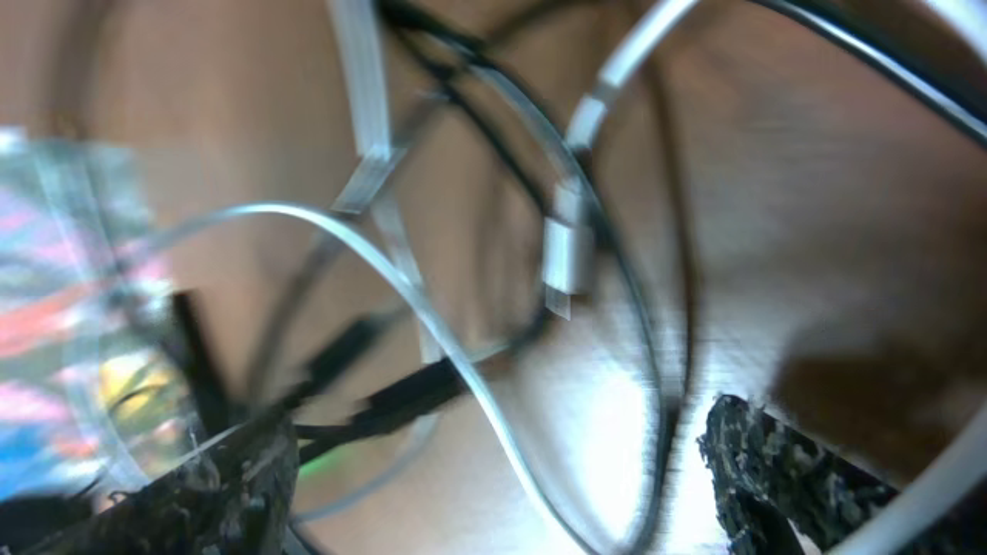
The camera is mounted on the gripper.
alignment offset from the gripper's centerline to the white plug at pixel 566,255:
2 centimeters to the right, 2 centimeters up
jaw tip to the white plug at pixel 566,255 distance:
6 centimeters
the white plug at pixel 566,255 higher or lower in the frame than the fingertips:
higher
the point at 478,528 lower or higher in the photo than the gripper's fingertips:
lower
